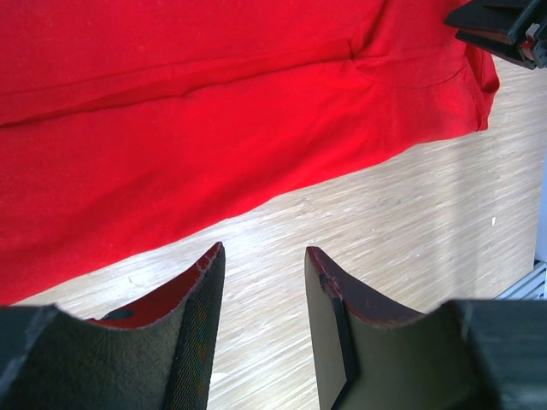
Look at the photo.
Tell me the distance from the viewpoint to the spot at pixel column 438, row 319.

3.9 cm

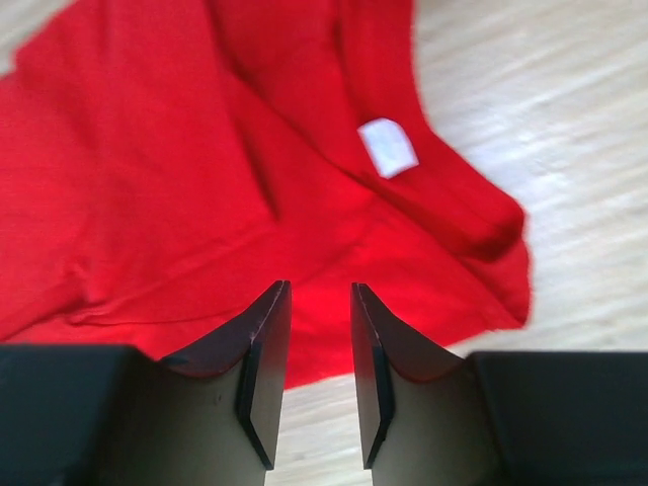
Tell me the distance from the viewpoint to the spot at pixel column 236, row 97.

19.5 cm

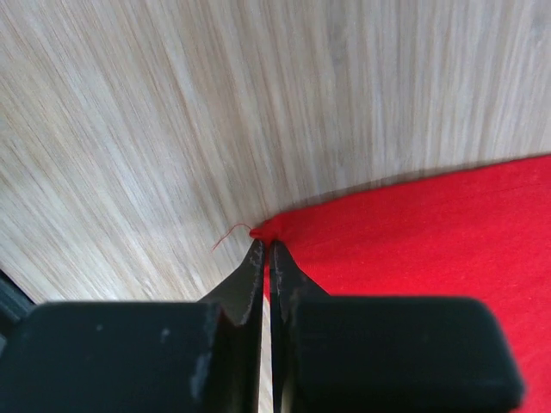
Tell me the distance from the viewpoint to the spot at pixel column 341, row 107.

12.1 cm

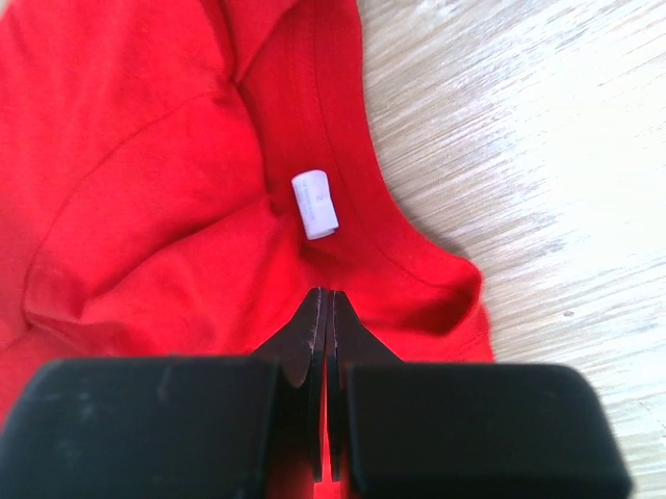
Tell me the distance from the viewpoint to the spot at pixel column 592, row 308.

17.5 cm

